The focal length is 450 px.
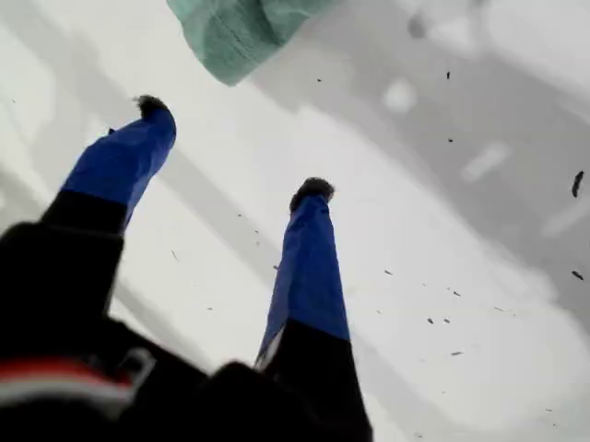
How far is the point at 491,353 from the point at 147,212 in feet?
0.692

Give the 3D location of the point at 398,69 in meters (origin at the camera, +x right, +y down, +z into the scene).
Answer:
(0.039, -0.056, 0.166)

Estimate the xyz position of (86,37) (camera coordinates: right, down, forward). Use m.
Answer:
(-0.100, -0.090, 0.222)

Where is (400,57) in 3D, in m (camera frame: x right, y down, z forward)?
(0.039, -0.059, 0.163)

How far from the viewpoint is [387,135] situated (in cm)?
18.3

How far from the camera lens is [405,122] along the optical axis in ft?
0.580

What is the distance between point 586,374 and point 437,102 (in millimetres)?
145

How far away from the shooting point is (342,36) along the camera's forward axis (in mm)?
168

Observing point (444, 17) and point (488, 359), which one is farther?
point (488, 359)

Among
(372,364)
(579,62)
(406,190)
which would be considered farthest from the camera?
(372,364)

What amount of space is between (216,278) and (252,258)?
0.133 ft

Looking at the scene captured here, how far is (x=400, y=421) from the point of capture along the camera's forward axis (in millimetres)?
291

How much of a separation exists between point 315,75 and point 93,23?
0.114 metres

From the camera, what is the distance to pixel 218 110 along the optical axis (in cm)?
21.4

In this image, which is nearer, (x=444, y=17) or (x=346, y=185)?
(x=444, y=17)

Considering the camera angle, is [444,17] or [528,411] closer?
[444,17]

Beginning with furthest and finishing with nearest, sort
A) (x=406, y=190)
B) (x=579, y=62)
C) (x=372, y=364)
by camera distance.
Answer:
(x=372, y=364) → (x=406, y=190) → (x=579, y=62)

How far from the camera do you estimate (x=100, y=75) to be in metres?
0.233

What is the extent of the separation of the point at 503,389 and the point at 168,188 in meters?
0.212

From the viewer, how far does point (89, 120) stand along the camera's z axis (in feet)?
0.849

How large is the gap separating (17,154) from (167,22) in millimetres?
186

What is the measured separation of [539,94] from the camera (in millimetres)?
151

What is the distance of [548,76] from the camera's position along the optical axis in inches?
5.79
